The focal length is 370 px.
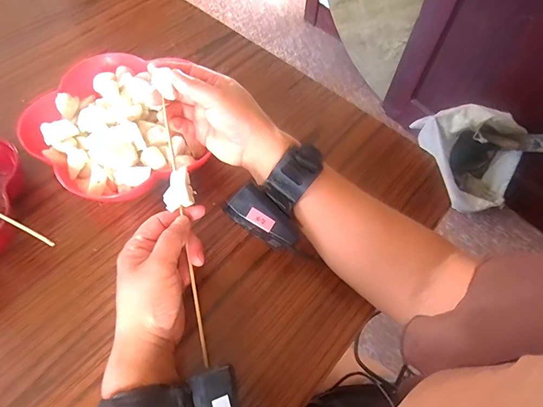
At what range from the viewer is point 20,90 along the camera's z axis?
1.539 ft

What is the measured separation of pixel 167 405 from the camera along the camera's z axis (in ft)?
0.794

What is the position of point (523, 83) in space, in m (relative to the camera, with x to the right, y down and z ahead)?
(0.766, -0.367, 1.119)

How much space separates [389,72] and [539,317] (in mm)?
1392

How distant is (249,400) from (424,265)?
0.182 metres

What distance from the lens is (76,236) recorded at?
0.371 m

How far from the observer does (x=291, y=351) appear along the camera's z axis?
325 millimetres

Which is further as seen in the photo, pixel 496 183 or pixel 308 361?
pixel 496 183

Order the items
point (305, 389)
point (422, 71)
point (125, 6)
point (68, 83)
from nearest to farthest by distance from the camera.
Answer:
1. point (305, 389)
2. point (68, 83)
3. point (125, 6)
4. point (422, 71)

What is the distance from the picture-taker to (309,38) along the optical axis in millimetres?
1795

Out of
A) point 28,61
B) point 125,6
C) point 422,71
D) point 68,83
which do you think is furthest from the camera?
point 422,71

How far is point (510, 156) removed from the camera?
3.709 ft

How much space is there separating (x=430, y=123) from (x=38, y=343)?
3.567ft

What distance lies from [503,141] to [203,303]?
1.110 m

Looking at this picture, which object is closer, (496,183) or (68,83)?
(68,83)

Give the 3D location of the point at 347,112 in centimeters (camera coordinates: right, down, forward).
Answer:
(9.8, -11.7, 47.5)

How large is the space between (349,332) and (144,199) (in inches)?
9.60

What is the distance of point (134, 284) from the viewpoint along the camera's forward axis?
27.5cm

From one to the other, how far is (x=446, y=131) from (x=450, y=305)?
0.912 m

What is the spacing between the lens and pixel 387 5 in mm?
1333

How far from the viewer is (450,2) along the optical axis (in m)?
1.147

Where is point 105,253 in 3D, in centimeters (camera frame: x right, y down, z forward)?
(-16.4, 4.9, 36.4)

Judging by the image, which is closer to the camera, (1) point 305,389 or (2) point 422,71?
(1) point 305,389
